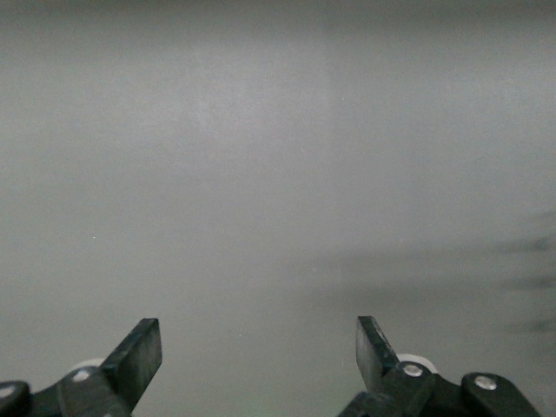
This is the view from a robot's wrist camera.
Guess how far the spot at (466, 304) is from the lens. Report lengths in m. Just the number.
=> 0.587
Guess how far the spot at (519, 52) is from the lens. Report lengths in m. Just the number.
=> 0.527
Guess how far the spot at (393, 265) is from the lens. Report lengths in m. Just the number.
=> 0.583
